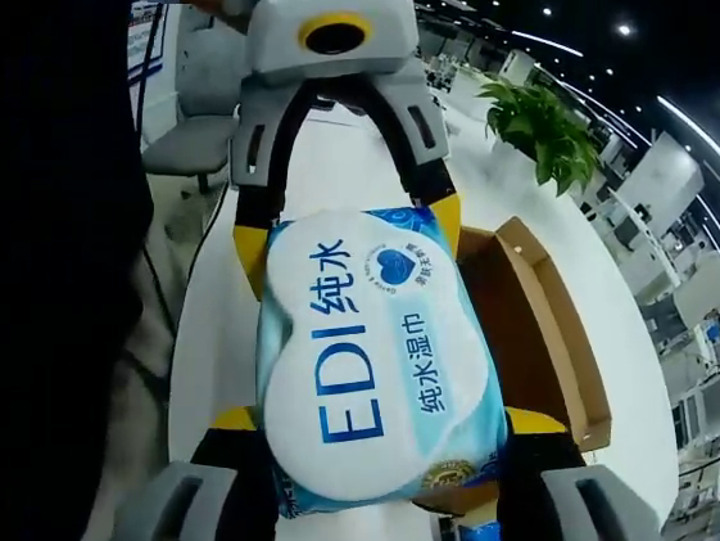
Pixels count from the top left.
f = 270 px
Q: For this image, determine the depth of point 567,253. Give it in centimetres.
A: Maybe 55.6cm.
Q: For this image, determine the depth of point 479,283. Give it in centimetres.
A: Maybe 35.0cm.
Q: For this image, determine the depth of point 551,406. Give it in centimetres.
A: Maybe 20.4cm.
